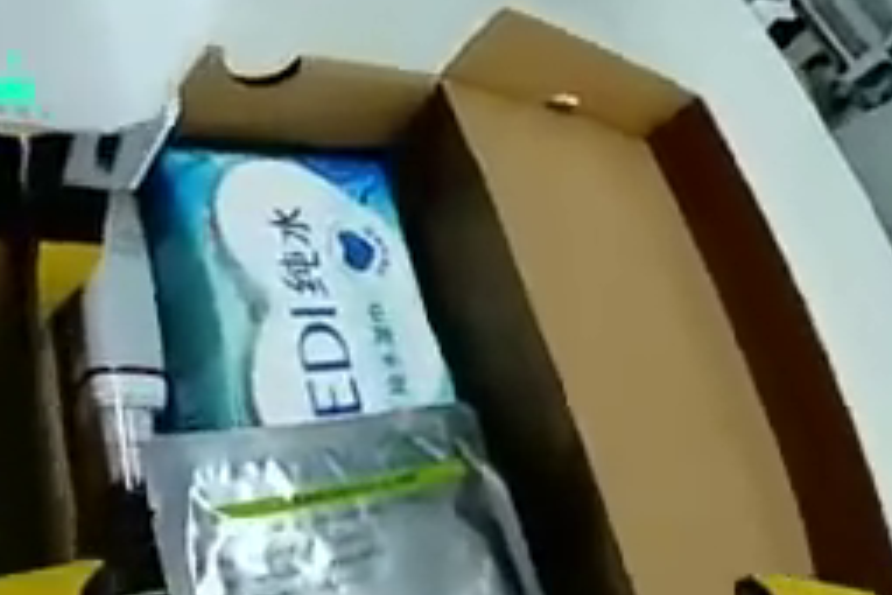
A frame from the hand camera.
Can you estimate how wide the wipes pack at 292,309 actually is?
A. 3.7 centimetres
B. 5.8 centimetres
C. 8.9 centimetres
C
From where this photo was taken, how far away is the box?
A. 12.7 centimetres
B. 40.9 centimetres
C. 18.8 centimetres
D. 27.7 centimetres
D
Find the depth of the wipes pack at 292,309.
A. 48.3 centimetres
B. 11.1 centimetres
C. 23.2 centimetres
C
